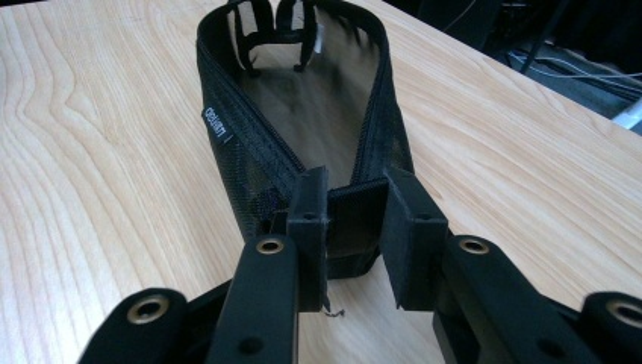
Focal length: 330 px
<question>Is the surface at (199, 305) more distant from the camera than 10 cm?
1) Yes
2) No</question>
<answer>2</answer>
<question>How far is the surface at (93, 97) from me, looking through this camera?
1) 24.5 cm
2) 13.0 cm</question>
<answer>1</answer>
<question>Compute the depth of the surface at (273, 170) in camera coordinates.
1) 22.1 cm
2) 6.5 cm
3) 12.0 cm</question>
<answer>3</answer>
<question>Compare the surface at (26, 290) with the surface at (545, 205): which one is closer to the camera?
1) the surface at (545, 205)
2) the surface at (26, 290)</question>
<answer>2</answer>
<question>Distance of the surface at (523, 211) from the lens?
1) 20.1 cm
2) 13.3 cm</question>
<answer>1</answer>
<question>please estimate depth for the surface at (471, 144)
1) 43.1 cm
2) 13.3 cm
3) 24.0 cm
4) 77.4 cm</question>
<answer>3</answer>
